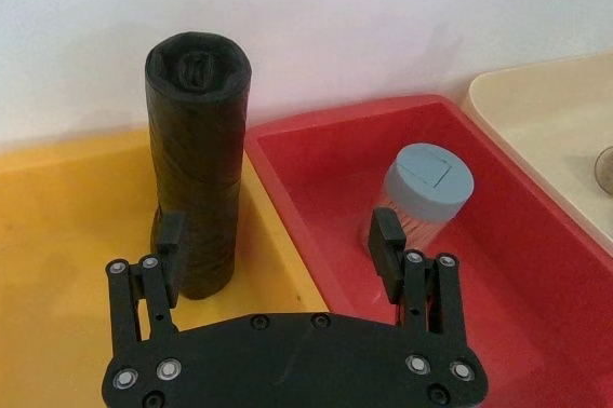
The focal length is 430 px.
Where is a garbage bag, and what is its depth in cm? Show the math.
Location: (197, 168)
Edge pixels: (154, 166), (241, 166)
Apparent span = 241 − 154 = 87 px
True span ≈ 4.1 cm
Distance from the camera = focal length × true span ÷ apparent span = 430 × 4.1 ÷ 87 = 20.3 cm
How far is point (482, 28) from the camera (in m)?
0.34
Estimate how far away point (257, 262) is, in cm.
27.0
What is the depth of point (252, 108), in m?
0.30
